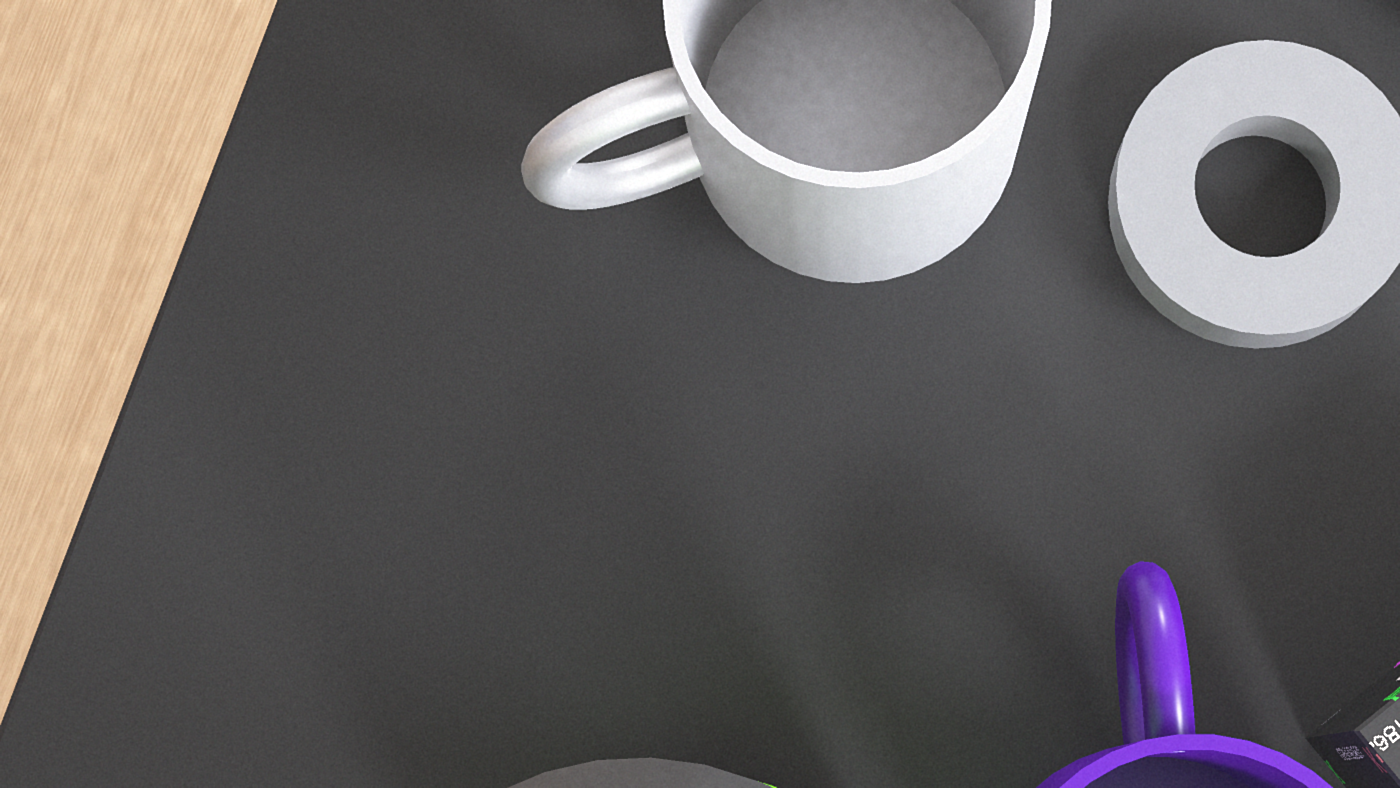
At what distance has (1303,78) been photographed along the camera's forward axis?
0.633 m

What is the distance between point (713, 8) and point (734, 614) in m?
0.135

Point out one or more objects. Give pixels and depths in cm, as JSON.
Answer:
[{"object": "mug", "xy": [821, 116], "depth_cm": 65.2}]

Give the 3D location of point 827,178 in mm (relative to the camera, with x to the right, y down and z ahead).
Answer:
(25, -42, 552)

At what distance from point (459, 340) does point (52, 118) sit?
0.855 meters

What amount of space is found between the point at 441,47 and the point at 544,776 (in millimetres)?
293

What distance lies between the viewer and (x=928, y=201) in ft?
1.894

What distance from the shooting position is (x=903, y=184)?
1.815 ft

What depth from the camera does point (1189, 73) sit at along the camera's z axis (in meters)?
0.634

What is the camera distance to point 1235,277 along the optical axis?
62.7 cm

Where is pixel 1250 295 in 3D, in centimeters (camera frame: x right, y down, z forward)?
(12.1, -2.2, 62.6)

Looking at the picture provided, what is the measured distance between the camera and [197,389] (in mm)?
654

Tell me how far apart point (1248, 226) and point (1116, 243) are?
0.031 m

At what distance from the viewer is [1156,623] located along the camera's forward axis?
0.569 m

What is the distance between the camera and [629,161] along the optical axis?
62.7 centimetres
